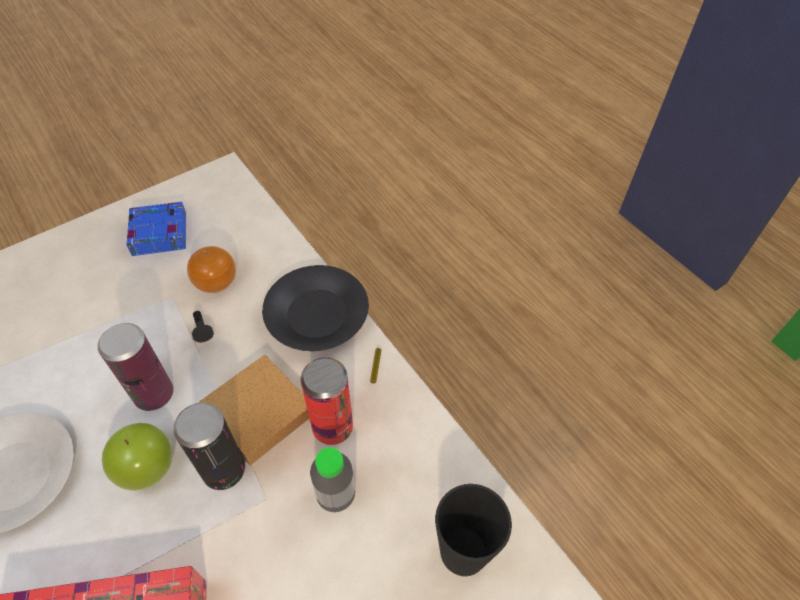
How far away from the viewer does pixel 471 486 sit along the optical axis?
67.6 centimetres

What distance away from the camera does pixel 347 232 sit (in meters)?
1.897

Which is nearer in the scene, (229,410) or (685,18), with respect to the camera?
(229,410)

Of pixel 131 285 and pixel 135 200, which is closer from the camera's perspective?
pixel 131 285

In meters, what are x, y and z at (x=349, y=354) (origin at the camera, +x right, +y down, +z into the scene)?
(-0.070, 0.076, 0.900)

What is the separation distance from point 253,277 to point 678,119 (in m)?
1.190

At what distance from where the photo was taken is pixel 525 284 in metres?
1.789

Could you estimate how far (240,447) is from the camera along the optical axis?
2.578 ft

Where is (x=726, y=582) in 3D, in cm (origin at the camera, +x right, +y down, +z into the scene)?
(67.4, 58.3, 133.2)

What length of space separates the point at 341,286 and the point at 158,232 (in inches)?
11.81

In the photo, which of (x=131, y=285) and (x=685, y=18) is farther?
(x=685, y=18)

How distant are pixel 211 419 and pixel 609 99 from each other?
2.029m

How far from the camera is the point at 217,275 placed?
0.918 m

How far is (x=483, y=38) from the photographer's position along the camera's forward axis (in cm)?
250.1

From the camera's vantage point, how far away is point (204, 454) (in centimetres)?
69.3

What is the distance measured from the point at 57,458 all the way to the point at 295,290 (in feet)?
1.231

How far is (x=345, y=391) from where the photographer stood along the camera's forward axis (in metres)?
0.733
